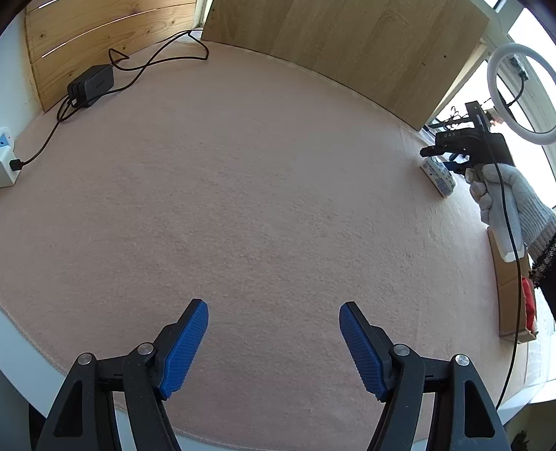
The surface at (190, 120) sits 24 centimetres from the camera.
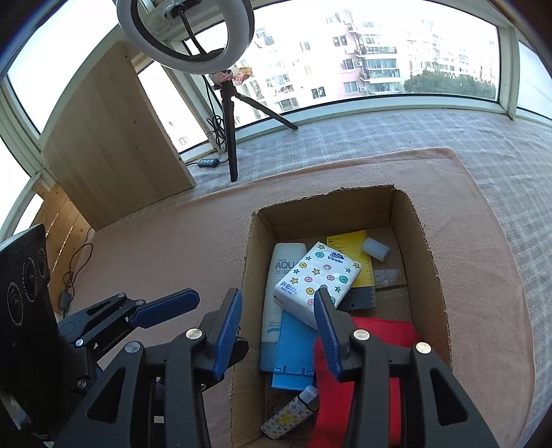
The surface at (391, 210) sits 21 centimetres from the camera.
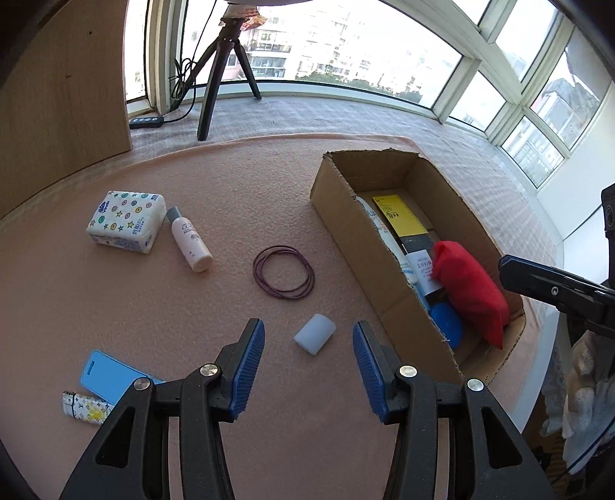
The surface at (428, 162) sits 29 centimetres from the camera.
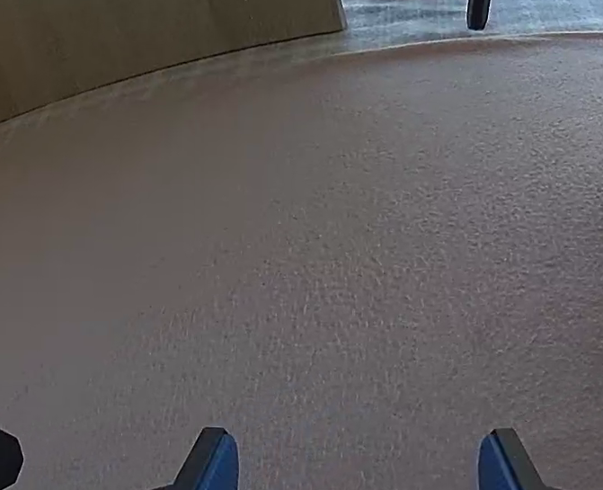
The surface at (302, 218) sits 30 centimetres from the camera.
